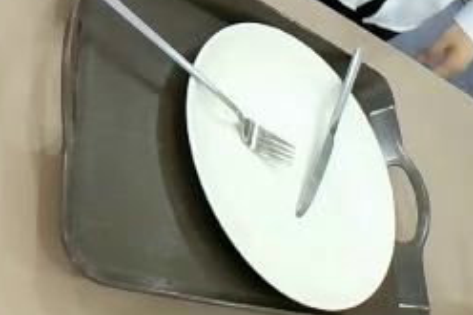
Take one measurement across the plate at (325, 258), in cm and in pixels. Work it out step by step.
Physical span: about 25.1 cm
Edge pixels: (223, 31), (359, 303)
Span in pixels = sqrt((359 - 223)^2 + (303 - 31)^2) = 304 px
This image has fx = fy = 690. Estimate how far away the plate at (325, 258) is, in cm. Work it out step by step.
Distance from the camera = focal length * physical span / span in pixels = 690 * 25.1 / 304 = 57.0 cm
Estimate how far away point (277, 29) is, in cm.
61.7
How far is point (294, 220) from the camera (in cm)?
56.2
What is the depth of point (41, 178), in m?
0.412
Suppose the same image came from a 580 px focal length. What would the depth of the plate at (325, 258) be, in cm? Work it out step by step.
Distance from the camera = focal length * physical span / span in pixels = 580 * 25.1 / 304 = 47.9 cm
